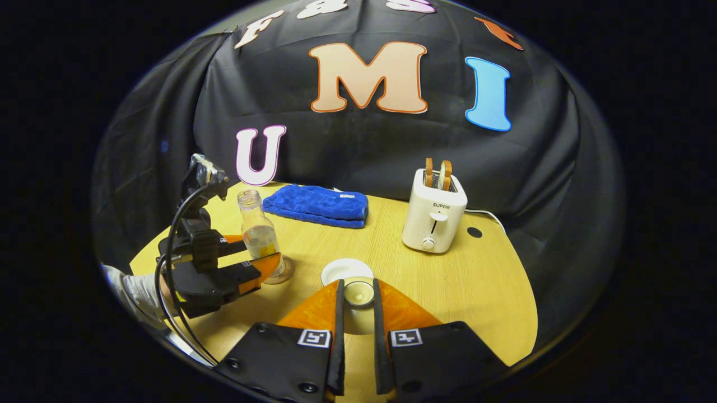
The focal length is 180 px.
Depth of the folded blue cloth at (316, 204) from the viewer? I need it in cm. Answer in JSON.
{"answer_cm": 56.0}
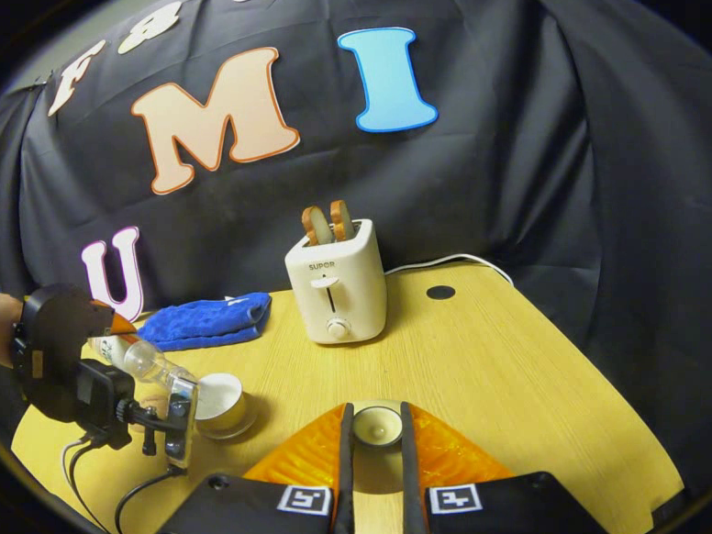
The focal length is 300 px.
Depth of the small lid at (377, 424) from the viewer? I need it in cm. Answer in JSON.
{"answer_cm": 12.4}
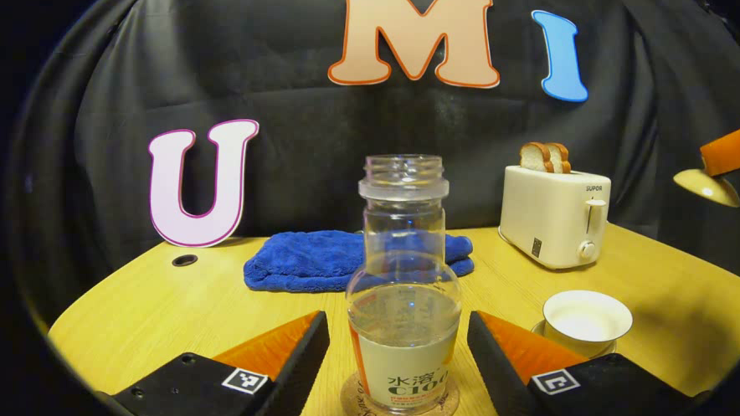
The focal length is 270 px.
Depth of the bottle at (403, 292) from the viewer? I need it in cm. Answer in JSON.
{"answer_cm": 10.5}
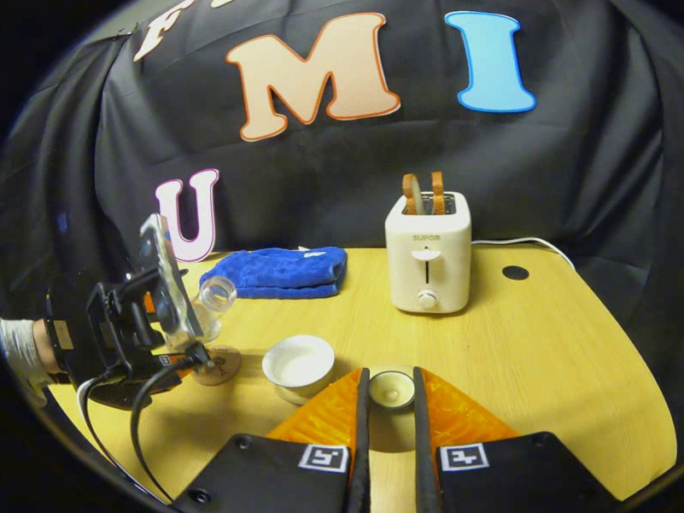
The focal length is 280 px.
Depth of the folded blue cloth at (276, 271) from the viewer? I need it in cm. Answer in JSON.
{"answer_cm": 59.8}
